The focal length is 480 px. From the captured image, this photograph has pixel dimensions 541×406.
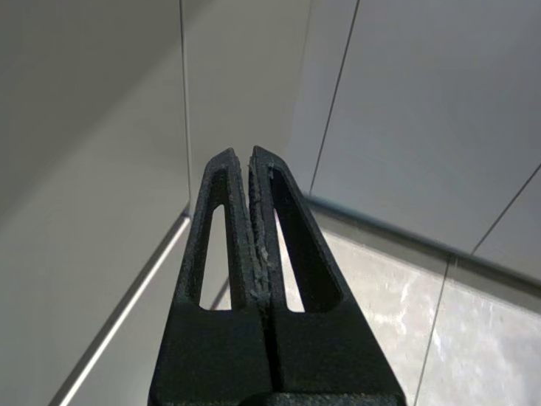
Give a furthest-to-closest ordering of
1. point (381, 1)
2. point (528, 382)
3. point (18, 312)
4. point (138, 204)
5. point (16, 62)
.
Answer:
point (528, 382) > point (381, 1) > point (138, 204) > point (18, 312) > point (16, 62)

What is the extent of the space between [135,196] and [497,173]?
0.631 metres

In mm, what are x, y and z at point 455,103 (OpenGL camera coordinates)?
(267, 147, -747)

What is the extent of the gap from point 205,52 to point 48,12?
201 millimetres

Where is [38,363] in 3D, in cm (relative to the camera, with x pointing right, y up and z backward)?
(-17.3, -12.0, -34.0)

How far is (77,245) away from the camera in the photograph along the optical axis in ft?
1.079

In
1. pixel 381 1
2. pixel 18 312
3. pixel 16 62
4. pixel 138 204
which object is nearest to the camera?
pixel 16 62

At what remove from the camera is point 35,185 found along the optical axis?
258 mm

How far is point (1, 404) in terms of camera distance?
313 millimetres

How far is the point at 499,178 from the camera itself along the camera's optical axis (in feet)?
2.687

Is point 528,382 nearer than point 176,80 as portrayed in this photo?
No

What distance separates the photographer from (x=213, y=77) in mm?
446

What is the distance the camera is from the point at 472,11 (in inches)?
25.14

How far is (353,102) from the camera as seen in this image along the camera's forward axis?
813 mm

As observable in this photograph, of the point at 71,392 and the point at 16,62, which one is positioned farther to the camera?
the point at 71,392

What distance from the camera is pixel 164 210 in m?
0.462

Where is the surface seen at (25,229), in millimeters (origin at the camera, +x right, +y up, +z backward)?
(-143, -16, -264)

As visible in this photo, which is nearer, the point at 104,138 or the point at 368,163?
the point at 104,138

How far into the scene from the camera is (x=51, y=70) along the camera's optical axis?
0.234 meters

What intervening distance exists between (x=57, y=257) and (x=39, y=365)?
95 millimetres

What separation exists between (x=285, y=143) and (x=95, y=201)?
569 mm

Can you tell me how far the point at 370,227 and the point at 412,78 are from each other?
1.448 feet

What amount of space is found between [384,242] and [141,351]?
668 mm
